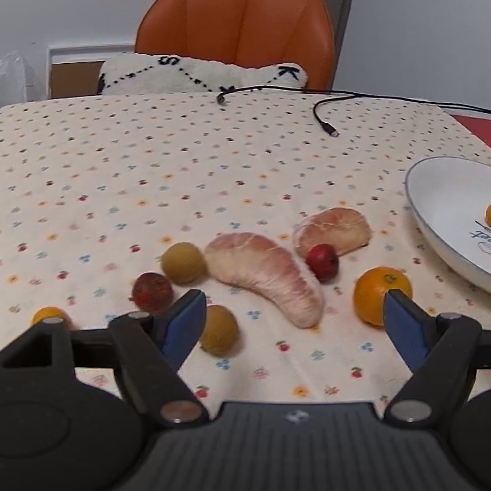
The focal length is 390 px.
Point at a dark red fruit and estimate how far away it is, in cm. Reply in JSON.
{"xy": [151, 293], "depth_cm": 21.2}
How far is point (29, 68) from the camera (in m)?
1.224
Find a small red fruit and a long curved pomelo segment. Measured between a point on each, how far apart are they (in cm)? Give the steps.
Small red fruit: pixel (323, 262), depth ≈ 26.4 cm
Long curved pomelo segment: pixel (266, 276), depth ≈ 25.0 cm
Difference in the image plane ≈ 3.8 cm
Depth difference = 26.4 - 25.0 = 1.4 cm
Distance = √(difference in the image plane² + depth difference²) = √(3.8² + 1.4²) = 4.0 cm
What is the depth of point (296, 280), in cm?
24.9
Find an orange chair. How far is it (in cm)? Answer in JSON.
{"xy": [237, 26], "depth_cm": 90.5}
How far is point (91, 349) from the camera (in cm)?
8.6
